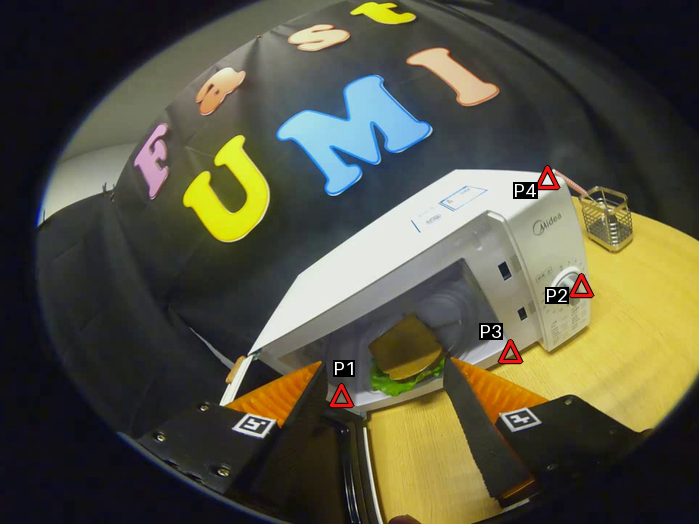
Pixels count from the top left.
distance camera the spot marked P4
0.139 m.
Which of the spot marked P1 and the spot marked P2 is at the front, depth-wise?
The spot marked P2.
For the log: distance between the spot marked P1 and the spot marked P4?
0.414 m.
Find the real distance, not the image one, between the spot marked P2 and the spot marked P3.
0.141 m.
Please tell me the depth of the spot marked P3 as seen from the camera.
0.236 m.
